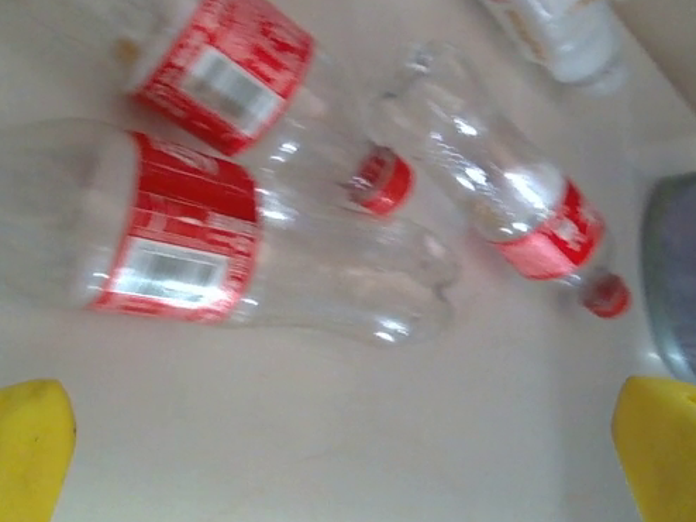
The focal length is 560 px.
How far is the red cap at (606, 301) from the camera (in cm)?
38.7
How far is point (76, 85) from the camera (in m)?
0.218
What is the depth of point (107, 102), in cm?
22.5
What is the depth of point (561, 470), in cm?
38.3
